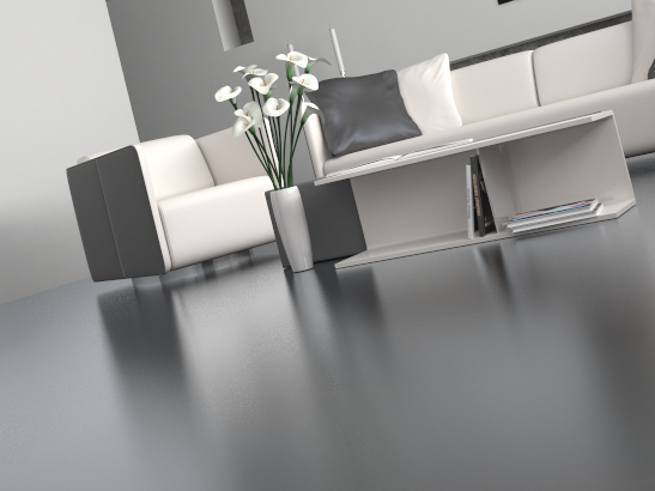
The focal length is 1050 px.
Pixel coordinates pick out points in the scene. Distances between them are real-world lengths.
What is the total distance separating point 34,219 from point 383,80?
7.92ft

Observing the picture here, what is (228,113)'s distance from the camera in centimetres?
891

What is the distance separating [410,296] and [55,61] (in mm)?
4999

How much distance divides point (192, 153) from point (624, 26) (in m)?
2.34

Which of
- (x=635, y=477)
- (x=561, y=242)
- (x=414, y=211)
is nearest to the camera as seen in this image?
(x=635, y=477)

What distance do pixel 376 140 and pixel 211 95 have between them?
3485mm

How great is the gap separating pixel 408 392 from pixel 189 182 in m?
3.95

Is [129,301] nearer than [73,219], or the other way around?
[129,301]

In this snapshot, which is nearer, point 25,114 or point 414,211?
point 414,211

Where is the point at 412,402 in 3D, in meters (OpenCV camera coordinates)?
(0.12, 0.23, 1.60)

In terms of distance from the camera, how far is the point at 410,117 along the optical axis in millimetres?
5897

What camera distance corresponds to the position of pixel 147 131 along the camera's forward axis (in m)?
9.35

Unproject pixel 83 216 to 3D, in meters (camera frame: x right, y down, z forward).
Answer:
(-1.25, -0.15, 5.33)

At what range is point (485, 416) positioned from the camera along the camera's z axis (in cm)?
144

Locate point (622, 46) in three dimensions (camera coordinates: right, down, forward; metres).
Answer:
(1.51, -1.03, 5.55)

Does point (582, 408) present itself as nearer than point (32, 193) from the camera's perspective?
Yes

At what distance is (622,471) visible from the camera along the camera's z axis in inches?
44.3

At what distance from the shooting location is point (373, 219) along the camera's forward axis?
395cm

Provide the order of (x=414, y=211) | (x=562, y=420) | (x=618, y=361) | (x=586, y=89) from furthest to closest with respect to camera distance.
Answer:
(x=586, y=89) → (x=414, y=211) → (x=618, y=361) → (x=562, y=420)

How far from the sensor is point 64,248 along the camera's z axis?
6812mm

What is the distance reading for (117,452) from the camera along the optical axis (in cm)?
171

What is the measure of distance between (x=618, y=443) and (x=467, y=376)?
481 millimetres

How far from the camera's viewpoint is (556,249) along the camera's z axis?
290 cm
